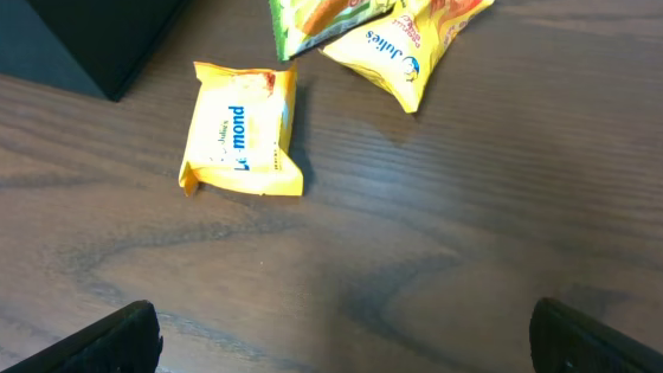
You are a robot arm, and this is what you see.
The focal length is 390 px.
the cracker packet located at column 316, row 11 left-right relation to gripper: left
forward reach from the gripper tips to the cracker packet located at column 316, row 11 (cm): 17.8
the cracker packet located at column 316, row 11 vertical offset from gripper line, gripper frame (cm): up: 7.3
